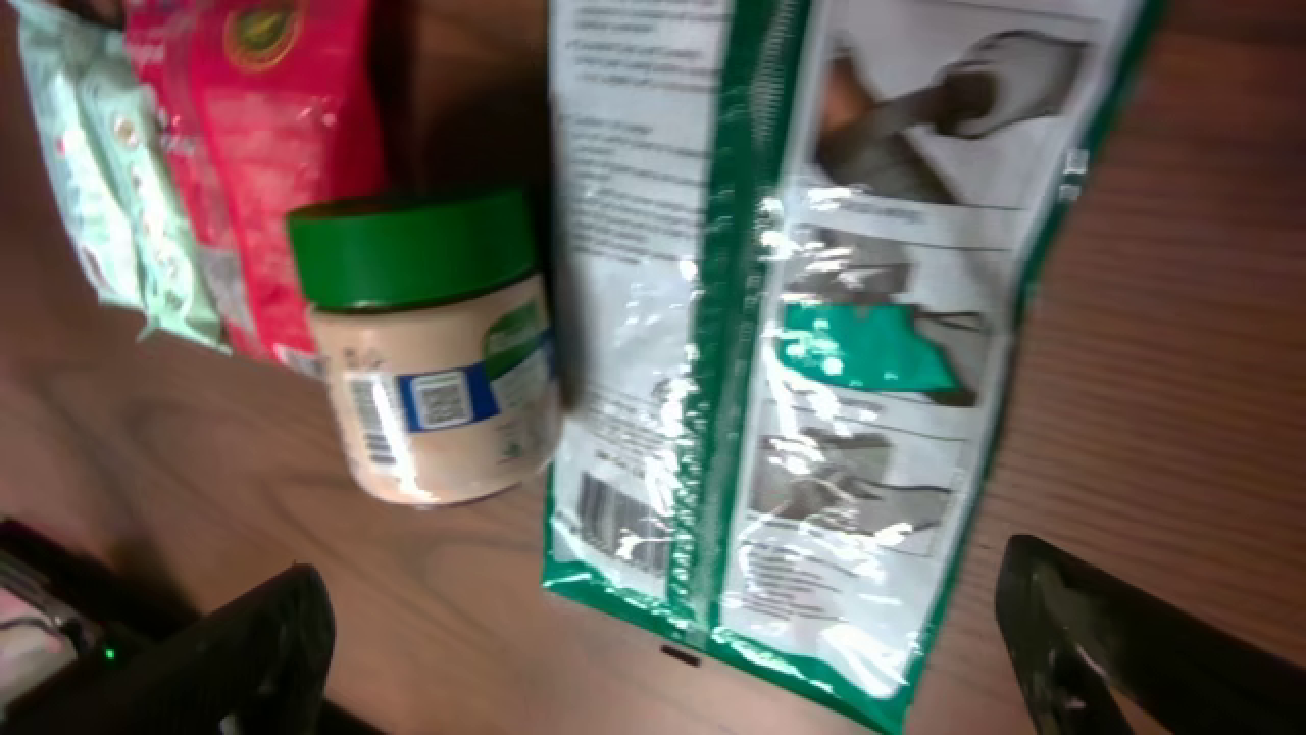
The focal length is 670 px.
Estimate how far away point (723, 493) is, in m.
0.200
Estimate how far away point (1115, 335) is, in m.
0.154
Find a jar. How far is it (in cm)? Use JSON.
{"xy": [423, 286], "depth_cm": 16.5}
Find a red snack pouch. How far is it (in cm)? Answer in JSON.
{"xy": [252, 64], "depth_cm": 19.3}
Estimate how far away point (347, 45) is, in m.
0.186
